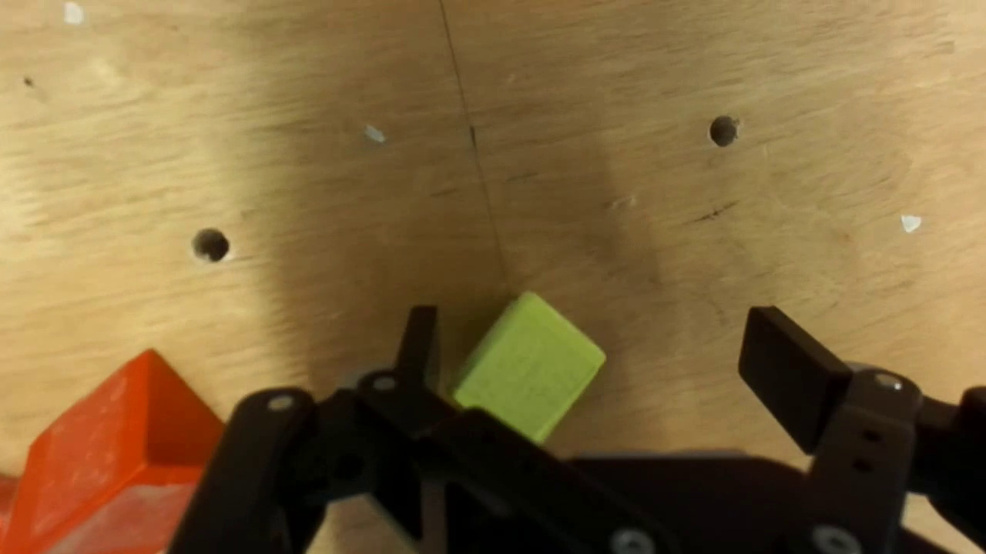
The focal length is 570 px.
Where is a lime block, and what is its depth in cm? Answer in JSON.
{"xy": [532, 366], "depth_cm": 14.4}
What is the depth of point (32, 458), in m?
0.147
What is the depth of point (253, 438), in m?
0.096
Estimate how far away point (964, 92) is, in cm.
19.2
